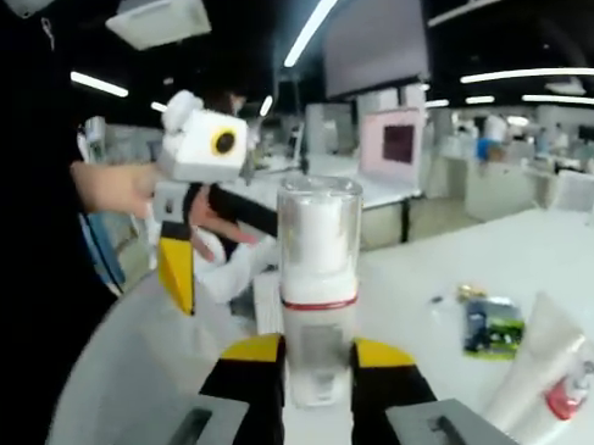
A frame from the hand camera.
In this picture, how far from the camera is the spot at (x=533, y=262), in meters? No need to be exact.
0.44 meters

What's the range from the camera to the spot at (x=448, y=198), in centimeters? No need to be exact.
325 centimeters

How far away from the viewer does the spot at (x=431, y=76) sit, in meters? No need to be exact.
0.43 meters

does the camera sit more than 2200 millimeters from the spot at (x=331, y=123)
yep

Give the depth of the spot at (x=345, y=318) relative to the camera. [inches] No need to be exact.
4 inches

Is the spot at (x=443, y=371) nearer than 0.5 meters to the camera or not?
yep

